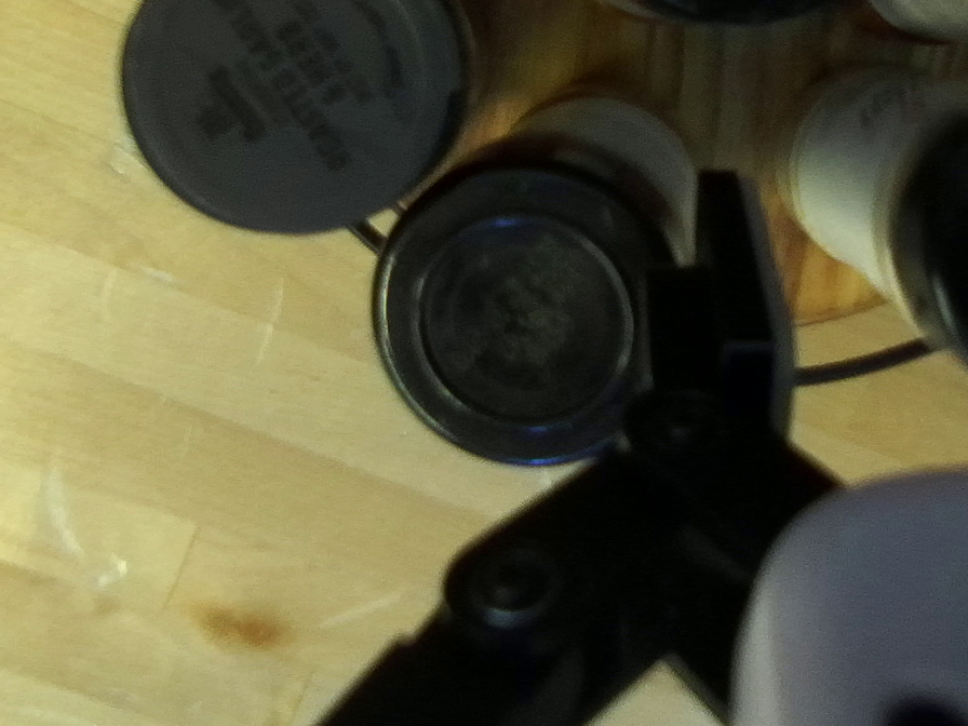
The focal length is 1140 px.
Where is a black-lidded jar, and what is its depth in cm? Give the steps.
Location: (295, 65)
Edges: (121, 75), (470, 75)
Span in the image = 470 − 121 = 349 px
True span ≈ 4.3 cm
Depth = focal length × true span ÷ span in the image = 1140 × 4.3 ÷ 349 = 14.0 cm
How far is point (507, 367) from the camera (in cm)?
15.1
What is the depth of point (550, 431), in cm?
15.5
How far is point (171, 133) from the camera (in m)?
0.143
